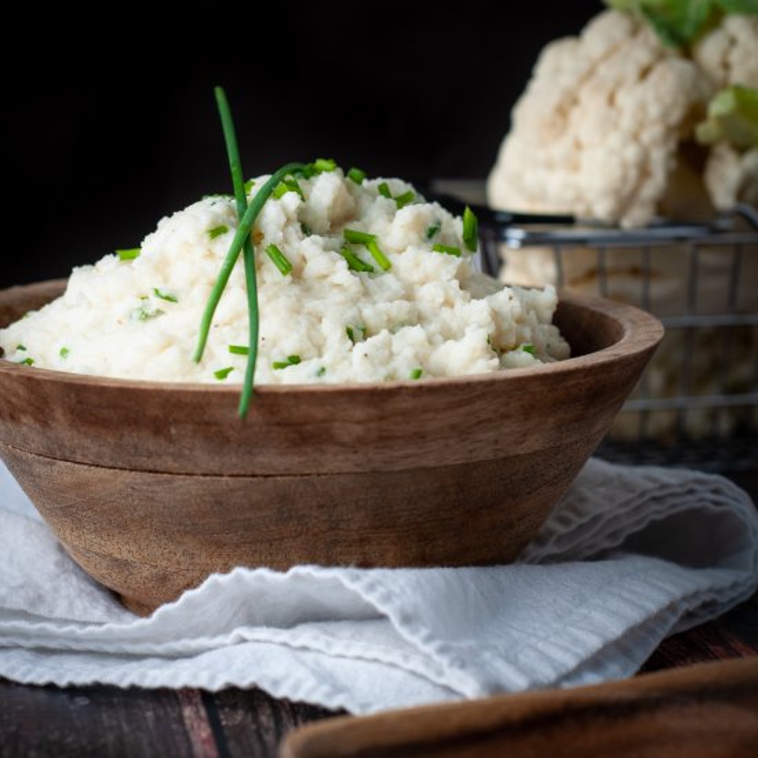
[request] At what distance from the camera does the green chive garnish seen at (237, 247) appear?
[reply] approximately 468 mm
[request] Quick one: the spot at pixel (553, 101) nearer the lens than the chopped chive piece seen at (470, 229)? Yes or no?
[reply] no
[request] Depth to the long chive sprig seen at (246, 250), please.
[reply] approximately 472 mm
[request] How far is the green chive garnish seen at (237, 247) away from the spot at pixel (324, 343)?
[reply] approximately 32 mm
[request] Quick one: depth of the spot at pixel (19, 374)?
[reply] approximately 459 mm
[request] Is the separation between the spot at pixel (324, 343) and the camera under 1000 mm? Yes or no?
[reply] yes
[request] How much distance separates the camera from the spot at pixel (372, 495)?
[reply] approximately 459 mm
